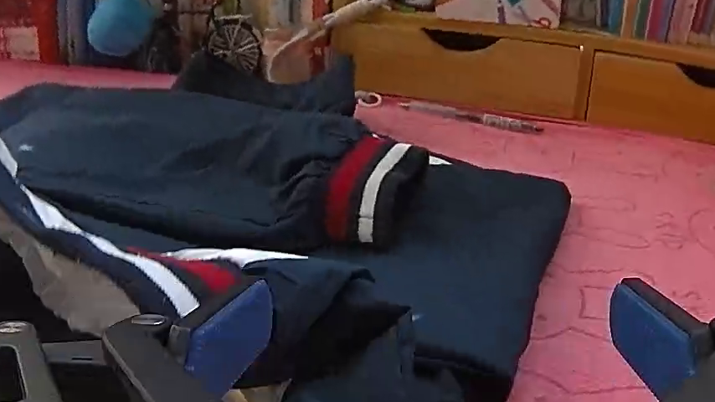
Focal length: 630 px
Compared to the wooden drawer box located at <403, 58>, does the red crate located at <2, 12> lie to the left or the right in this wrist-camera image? left
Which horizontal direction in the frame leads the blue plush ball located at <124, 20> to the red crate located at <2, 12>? left
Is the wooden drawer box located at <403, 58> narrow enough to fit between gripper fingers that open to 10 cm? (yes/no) yes
